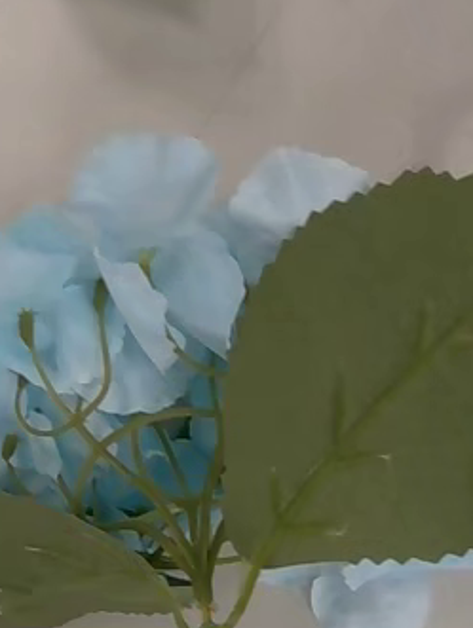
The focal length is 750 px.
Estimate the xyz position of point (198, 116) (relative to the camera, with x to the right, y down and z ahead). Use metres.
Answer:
(-0.013, -0.070, 0.262)

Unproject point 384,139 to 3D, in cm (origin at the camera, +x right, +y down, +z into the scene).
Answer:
(4.9, -5.8, 24.4)

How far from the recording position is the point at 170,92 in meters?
0.266

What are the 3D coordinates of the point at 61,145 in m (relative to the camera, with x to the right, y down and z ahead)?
(-0.065, -0.063, 0.276)

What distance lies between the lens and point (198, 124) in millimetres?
262

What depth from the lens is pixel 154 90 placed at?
10.56 inches

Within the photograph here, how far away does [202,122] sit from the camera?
10.31 inches

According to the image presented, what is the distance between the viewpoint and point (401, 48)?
0.246 meters

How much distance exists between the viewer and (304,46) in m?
0.255

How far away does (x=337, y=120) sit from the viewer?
0.249 meters

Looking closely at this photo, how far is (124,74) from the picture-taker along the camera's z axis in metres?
0.272

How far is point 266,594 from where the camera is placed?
239 millimetres
